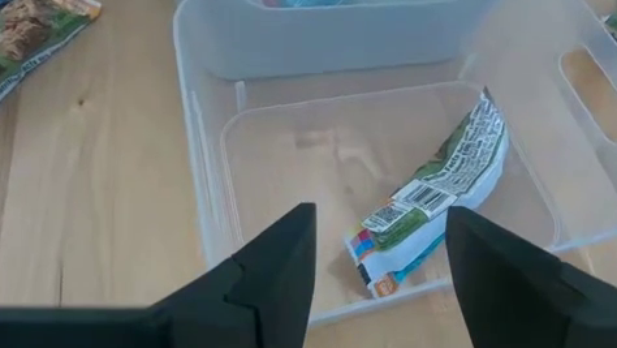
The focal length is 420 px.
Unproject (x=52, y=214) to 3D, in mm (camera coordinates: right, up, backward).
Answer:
(-118, -19, -205)

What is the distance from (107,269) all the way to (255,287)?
0.15 meters

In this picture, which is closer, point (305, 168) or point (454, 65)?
point (305, 168)

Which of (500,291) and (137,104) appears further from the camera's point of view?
(137,104)

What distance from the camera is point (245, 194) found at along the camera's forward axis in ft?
0.72

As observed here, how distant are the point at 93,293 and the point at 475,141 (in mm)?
193

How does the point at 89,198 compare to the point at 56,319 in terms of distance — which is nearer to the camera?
the point at 56,319

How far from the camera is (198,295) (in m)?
0.06

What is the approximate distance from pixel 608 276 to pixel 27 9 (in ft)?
1.13

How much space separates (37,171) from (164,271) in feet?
0.27

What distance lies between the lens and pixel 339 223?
0.21m

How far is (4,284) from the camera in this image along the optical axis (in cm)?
18.9

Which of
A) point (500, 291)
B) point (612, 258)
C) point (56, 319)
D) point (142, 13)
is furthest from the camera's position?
point (142, 13)

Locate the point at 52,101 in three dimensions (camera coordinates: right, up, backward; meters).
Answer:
(-0.136, 0.039, -0.234)

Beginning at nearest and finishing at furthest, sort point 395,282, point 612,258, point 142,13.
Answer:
point 395,282, point 612,258, point 142,13

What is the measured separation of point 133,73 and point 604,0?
37.1 cm

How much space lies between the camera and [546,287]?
6.2cm

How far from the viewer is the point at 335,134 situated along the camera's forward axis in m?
0.24

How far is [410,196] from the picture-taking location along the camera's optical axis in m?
0.20

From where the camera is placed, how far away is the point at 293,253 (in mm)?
79

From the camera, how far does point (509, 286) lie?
0.07m

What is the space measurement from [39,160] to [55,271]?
5.9cm

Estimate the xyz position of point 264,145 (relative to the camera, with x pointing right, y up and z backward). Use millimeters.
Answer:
(-23, 16, -233)
